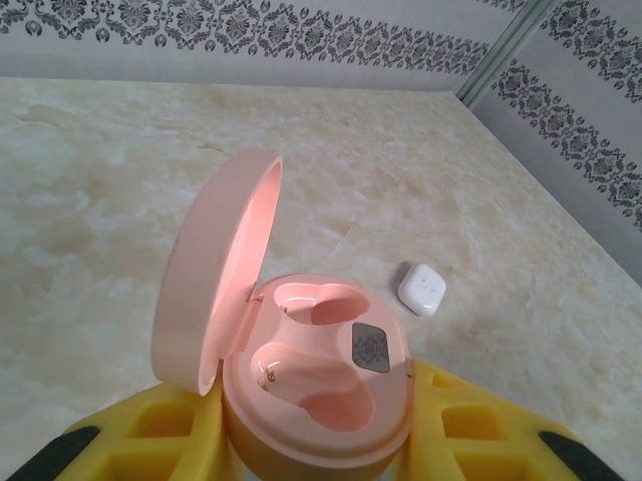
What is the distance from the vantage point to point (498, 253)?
53.4cm

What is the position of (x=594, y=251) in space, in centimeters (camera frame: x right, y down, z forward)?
(46.6, 1.2, 65.0)

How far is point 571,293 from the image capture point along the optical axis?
0.545 metres

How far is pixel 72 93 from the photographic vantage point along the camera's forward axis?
39.9 cm

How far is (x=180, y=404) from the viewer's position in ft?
0.231

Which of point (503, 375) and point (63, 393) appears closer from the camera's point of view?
point (63, 393)

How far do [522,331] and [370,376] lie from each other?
44.8 centimetres

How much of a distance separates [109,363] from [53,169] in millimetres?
184

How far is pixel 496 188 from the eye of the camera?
64.3 cm

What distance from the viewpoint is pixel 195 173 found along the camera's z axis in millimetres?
401

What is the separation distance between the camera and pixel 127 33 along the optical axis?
41.7 centimetres

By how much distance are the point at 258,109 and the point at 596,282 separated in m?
0.558

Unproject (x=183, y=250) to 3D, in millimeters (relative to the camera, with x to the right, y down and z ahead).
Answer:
(-21, 1, 63)

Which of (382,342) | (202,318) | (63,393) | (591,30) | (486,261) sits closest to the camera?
(202,318)

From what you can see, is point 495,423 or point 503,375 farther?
point 503,375

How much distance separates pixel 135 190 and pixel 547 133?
0.764m

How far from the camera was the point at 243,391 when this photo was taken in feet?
0.234
